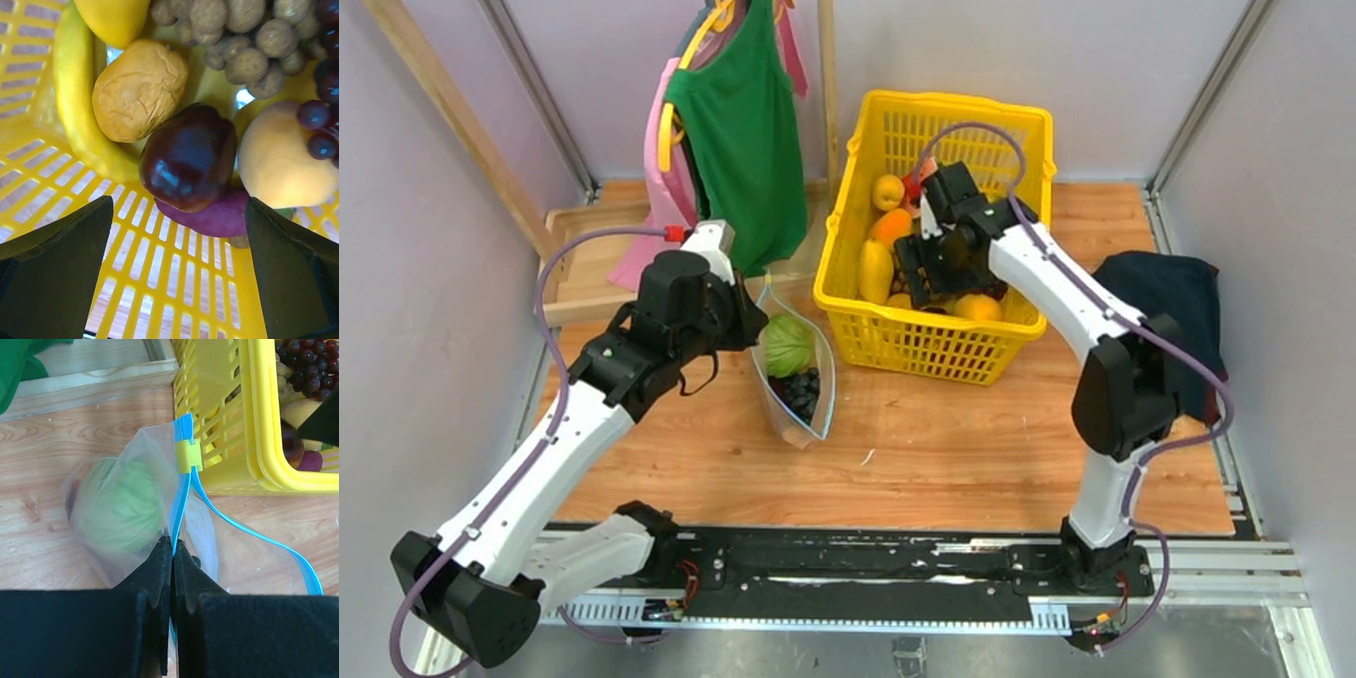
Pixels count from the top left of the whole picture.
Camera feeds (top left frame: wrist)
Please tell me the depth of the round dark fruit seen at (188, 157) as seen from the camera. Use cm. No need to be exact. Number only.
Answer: 20
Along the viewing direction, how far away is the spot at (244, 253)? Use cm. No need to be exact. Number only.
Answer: 28
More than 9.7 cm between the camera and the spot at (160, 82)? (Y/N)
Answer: Y.
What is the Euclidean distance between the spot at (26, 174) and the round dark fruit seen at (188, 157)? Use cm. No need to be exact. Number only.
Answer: 13
